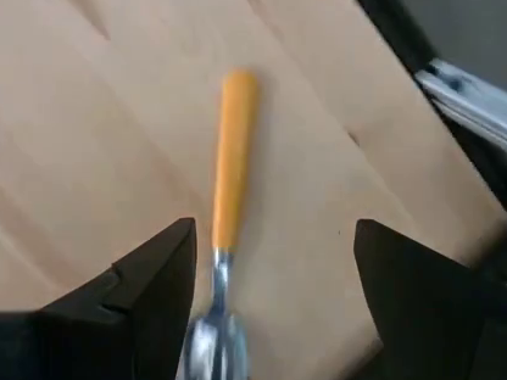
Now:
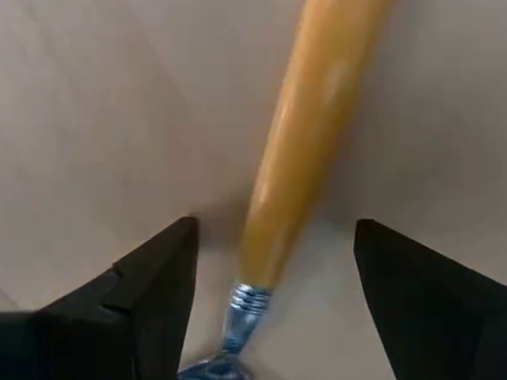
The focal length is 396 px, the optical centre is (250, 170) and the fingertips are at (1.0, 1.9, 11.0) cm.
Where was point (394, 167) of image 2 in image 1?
[284, 180]
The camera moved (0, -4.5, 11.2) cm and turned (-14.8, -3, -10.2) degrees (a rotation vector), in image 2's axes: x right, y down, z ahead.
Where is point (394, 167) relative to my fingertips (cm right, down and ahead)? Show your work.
In image 1: (284, 180)
Lens distortion: small
Corrected for the turn = (284, 180) rotated by (14.8, 3, 10.2) degrees = (313, 84)
Parallax in y = 84 − 167 = -83 px
Pixels from centre = 84 − 170 = -86 px
Depth = (focal length × move down − pixels from centre × move ahead) ÷ parallax = (396 × (-4.5) − (-86) × 11.2) ÷ (-83) = (-1782 − (-963.2)) ÷ (-83) = -818.8 ÷ (-83) = 9.9 cm
Right of the camera = (x − centre x) × depth ÷ focal length = (394 − 250) × 9.9 ÷ 396 = 3.6 cm
Down from the camera = (y − centre y) × depth ÷ focal length = (167 − 170) × 9.9 ÷ 396 = -0.1 cm
Offset = (right, down, depth) − fingertips = (3.6, -0.1, 9.9) − (1.0, 1.9, 11.0) = (2.6, -2.0, -1.1) cm
If I closed now, would that point be between the fingertips? no
